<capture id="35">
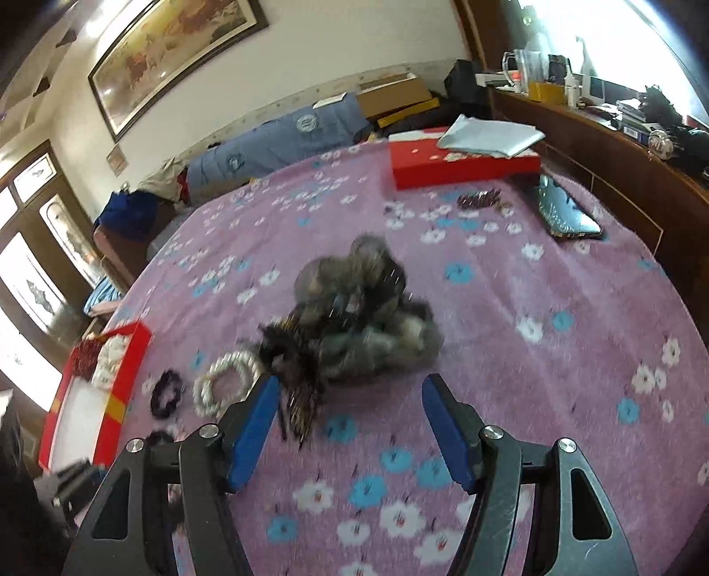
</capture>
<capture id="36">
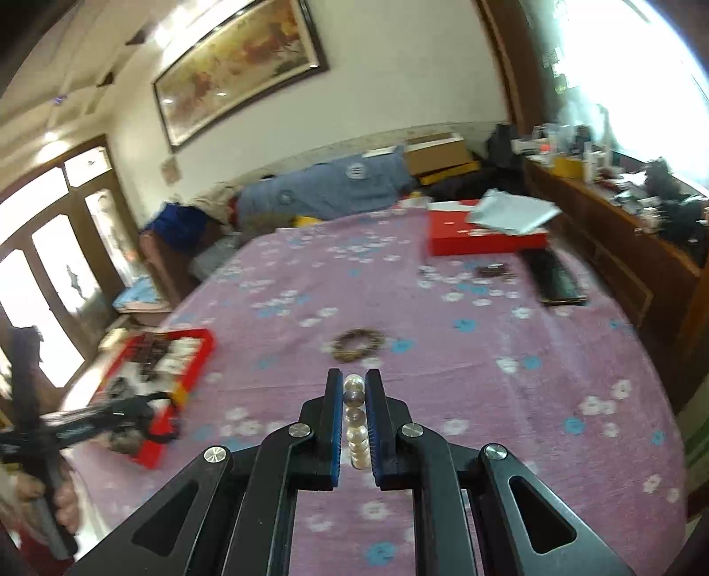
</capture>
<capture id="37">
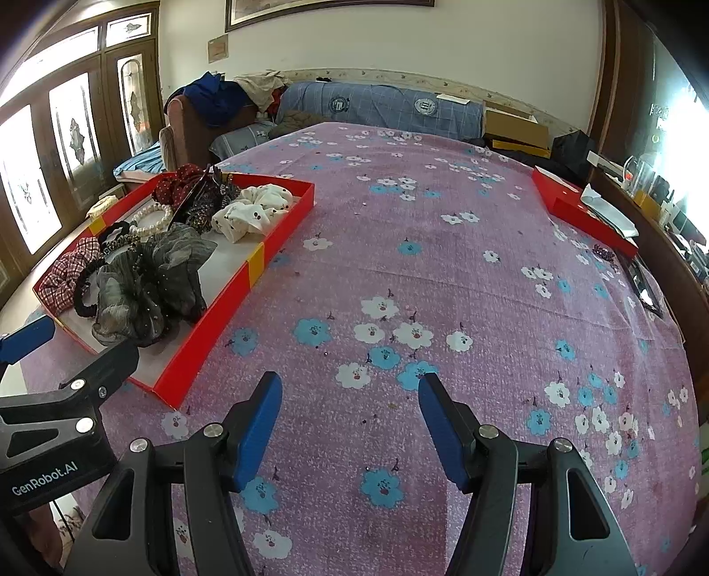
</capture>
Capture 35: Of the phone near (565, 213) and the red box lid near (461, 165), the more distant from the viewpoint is the red box lid.
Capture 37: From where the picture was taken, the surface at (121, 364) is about 94 millimeters away.
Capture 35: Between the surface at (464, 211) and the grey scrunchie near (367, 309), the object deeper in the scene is the surface at (464, 211).
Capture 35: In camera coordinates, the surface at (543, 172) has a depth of 297 millimeters.
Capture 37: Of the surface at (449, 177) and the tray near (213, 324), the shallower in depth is the tray near (213, 324).
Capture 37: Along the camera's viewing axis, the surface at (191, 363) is 146 millimeters out.
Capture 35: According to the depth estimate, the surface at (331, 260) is 183 millimeters from the camera.
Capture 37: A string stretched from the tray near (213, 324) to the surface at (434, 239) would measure 226 millimeters.
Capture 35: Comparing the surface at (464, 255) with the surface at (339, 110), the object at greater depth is the surface at (339, 110).
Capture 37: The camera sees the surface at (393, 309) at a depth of 204 millimeters.
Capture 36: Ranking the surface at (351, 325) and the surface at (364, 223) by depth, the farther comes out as the surface at (364, 223).
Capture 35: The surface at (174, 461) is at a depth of 61 millimeters.
